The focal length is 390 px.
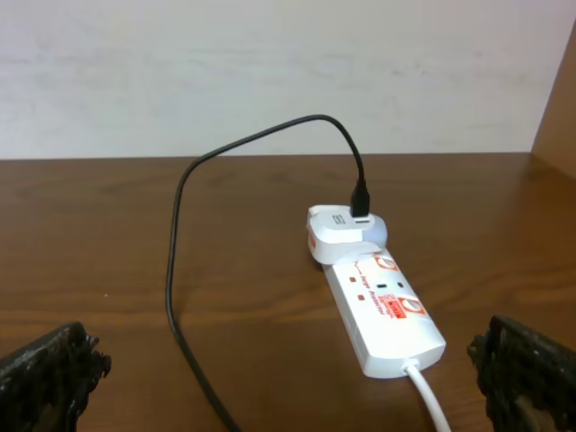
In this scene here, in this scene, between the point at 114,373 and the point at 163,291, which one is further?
the point at 163,291

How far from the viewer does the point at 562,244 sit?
0.458m

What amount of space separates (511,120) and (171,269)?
0.628 m

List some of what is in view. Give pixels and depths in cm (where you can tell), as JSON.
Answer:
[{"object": "pale wall", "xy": [234, 72], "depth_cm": 56.2}, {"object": "cable", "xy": [169, 276]}, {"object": "socket", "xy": [385, 305], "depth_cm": 31.5}]

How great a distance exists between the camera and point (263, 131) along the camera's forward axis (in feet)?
1.996

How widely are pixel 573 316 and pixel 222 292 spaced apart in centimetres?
31.7

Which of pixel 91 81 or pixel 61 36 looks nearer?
pixel 61 36

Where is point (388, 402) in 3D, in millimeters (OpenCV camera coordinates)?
(69, 129, 271)

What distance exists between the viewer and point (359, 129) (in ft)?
2.106

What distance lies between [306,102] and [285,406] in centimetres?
45.8

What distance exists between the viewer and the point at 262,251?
0.413m

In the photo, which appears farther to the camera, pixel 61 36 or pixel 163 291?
pixel 61 36

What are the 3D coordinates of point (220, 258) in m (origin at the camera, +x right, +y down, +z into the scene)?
(-0.070, 0.044, 0.399)

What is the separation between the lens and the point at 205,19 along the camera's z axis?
0.519 meters

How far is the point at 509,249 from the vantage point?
442 millimetres

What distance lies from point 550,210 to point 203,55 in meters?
0.519

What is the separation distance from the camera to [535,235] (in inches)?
18.52

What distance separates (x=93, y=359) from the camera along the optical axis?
3.52 inches
